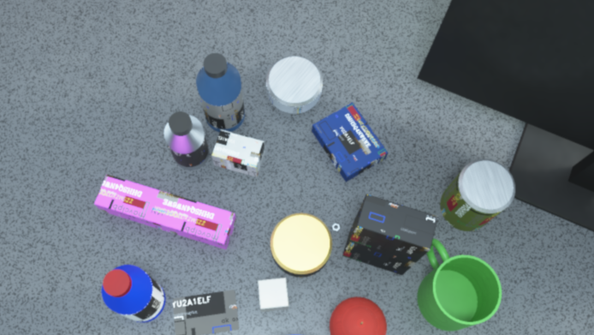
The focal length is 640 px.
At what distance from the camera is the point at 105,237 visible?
908 millimetres

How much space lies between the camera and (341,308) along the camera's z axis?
0.832 metres

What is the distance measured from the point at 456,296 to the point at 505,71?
0.312 m

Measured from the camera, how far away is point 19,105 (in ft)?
3.182

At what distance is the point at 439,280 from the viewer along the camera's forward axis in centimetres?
89.7

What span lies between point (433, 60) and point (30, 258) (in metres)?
0.619

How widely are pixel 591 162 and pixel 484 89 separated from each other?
177 millimetres

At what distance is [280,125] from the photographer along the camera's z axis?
971mm

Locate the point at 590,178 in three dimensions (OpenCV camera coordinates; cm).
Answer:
(41.3, 1.6, 90.8)

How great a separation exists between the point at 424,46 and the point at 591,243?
0.384m

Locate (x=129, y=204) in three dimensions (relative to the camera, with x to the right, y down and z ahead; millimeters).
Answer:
(-231, 51, 884)

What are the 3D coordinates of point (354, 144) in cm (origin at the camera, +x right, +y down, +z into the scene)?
(8.4, -3.4, 93.5)

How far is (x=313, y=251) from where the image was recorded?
0.874m

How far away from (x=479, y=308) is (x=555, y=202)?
199 millimetres

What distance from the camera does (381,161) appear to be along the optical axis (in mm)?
956

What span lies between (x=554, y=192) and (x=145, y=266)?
59.5cm

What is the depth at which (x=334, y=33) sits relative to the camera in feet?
3.361

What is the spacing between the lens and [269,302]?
848 millimetres
